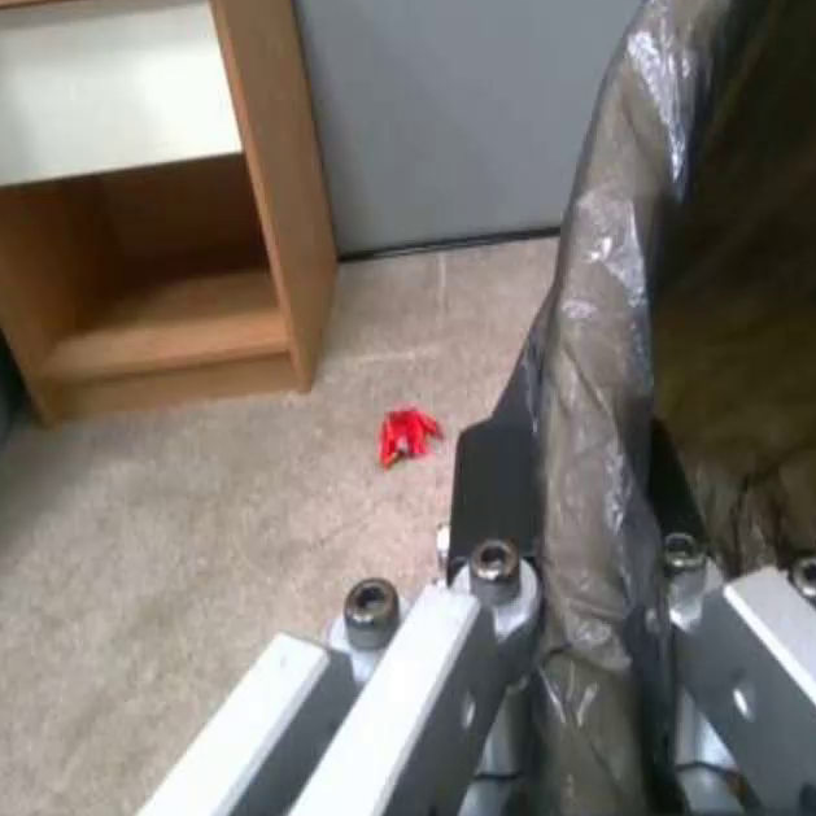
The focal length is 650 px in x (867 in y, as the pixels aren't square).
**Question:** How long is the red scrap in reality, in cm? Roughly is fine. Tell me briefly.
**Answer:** Lengthwise, the red scrap comes in at around 8 cm.

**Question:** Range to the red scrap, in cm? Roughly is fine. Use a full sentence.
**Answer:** The range from the camera to the red scrap is 86 cm.

